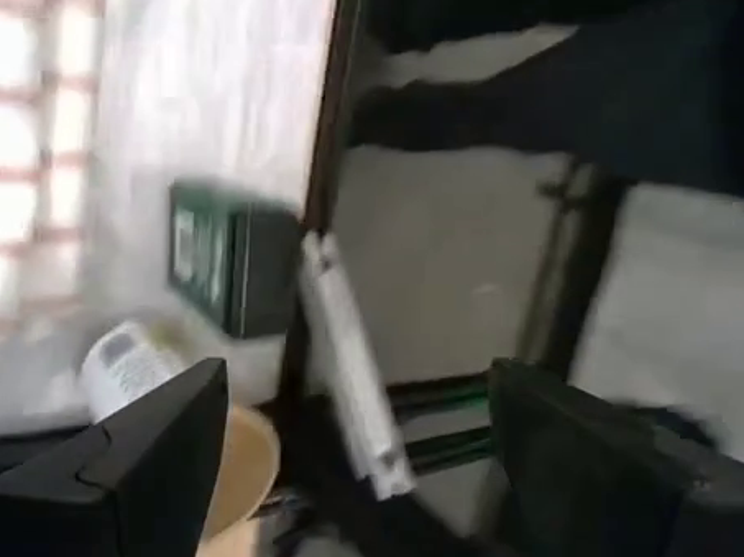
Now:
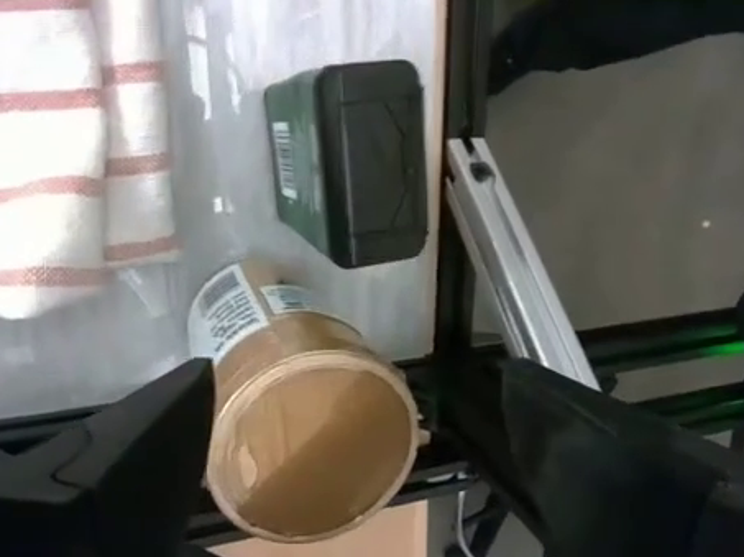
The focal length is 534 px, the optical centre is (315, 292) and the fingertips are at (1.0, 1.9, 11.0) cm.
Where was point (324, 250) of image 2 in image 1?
[217, 322]
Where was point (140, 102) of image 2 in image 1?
[69, 184]
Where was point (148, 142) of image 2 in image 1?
[70, 216]
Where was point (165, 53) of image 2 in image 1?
[93, 147]
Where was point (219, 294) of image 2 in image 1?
[119, 351]
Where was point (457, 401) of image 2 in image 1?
[293, 439]
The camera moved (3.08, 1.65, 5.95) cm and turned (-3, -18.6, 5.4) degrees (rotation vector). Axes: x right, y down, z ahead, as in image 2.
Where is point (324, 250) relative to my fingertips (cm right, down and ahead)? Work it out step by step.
In image 1: (217, 322)
Lens distortion: small
Corrected for the turn = (217, 322) rotated by (3, 18.6, -5.4) degrees = (394, 295)
Parallax in x = 394 − 324 = 70 px
Pixels from centre = 394 − 315 = 79 px
Depth = (focal length × move right − pixels from centre × move ahead) / parallax = (534 × 3.08 − 79 × 5.95) / 70 = (1644.72 − 470.05) / 70 = 1174.67 / 70 = 16.8 cm
Right of the camera = (x − centre x) × depth / focal length = (324 − 315) × 16.8 / 534 = 0.3 cm
Down from the camera = (y − centre y) × depth / focal length = (250 − 292) × 16.8 / 534 = -1.3 cm
From the fingertips = (right, down, depth) − fingertips = (0.3, -1.3, 16.8) − (1.0, 1.9, 11.0) = (-0.7, -3.2, 5.8) cm
Would the fingertips close on that exact spot? no
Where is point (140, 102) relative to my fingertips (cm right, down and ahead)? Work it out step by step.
In image 1: (69, 184)
Lens distortion: small
Corrected for the turn = (69, 184) rotated by (3, 18.6, -5.4) degrees = (247, 180)
Parallax in x = 247 − 140 = 107 px
Pixels from centre = 247 − 315 = -68 px
Depth = (focal length × move right − pixels from centre × move ahead) / parallax = (534 × 3.08 − (-68) × 5.95) / 107 = (1644.72 − (-404.6)) / 107 = 2049.32 / 107 = 19.2 cm
Right of the camera = (x − centre x) × depth / focal length = (140 − 315) × 19.2 / 534 = -6.3 cm
Down from the camera = (y − centre y) × depth / focal length = (102 − 292) × 19.2 / 534 = -6.8 cm
From the fingertips = (right, down, depth) − fingertips = (-6.3, -6.8, 19.2) − (1.0, 1.9, 11.0) = (-7.3, -8.7, 8.2) cm
Would the fingertips close on that exact spot? no
